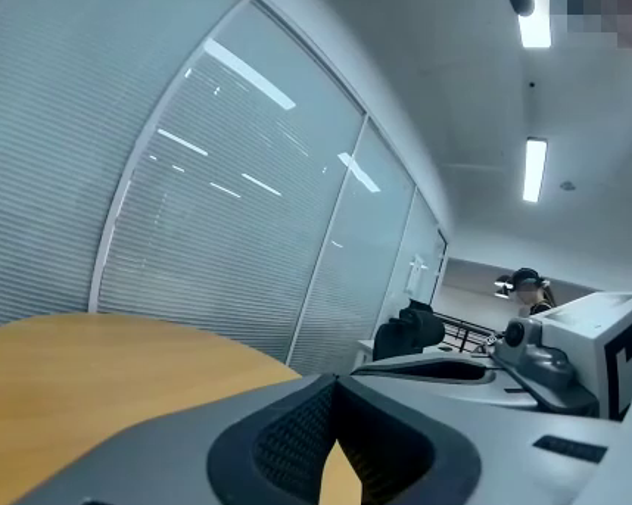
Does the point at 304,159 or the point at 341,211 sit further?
the point at 341,211

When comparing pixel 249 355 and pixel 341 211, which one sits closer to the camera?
pixel 249 355

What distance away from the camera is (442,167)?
2780mm

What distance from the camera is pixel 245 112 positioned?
96.1 cm

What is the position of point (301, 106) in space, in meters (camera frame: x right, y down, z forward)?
(-0.095, -0.831, 1.158)

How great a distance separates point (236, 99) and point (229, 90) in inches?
2.08

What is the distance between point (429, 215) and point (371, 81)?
186.9 centimetres

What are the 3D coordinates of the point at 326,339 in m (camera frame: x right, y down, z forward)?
(0.075, 0.682, 1.661)

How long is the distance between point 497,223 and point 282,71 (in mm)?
4017

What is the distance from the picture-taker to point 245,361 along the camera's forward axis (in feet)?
2.474

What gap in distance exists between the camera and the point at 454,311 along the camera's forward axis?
438.6 cm

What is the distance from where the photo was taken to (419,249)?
2.700 metres

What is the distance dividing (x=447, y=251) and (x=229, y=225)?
3866 mm

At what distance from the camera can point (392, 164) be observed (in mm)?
1901

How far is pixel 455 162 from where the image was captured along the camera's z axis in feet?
9.586

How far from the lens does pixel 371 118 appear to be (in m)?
1.572

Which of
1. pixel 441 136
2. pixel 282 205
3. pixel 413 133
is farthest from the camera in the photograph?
pixel 441 136

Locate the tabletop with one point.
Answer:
(71, 376)
